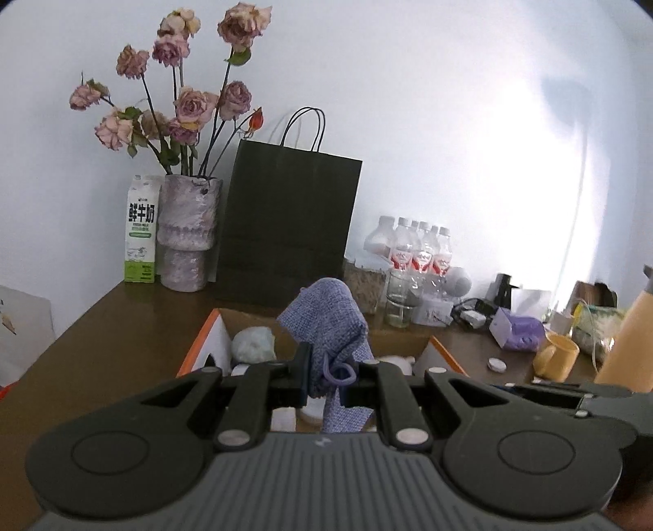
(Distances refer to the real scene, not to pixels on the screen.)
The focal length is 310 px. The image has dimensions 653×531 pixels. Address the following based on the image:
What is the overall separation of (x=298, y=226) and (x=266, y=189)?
99mm

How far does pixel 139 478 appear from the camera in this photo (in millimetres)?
39

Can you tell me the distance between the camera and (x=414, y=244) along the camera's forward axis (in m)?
0.750

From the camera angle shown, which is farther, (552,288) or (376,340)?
(552,288)

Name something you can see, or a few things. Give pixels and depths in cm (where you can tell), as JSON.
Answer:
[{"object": "black paper bag", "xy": [288, 225], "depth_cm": 60.5}, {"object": "purple cloth", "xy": [327, 323]}, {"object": "milk carton", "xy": [141, 233], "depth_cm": 56.8}]

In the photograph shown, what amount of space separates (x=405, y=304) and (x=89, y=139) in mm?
904

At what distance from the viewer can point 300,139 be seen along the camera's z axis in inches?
25.99

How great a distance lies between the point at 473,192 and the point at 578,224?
0.582 metres

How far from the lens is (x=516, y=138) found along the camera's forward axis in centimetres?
73.0

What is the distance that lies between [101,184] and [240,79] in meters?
0.438

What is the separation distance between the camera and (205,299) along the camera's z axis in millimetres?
601

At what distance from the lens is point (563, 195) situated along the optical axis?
0.819m

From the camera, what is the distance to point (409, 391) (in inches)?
3.19

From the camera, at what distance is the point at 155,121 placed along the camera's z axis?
483 mm

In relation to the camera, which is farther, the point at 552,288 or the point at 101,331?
the point at 552,288

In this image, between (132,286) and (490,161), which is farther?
(490,161)

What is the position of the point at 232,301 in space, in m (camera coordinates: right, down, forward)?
(-0.194, 0.060, 0.625)

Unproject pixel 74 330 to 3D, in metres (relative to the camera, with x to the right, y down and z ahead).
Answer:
(-0.400, 0.092, 0.360)
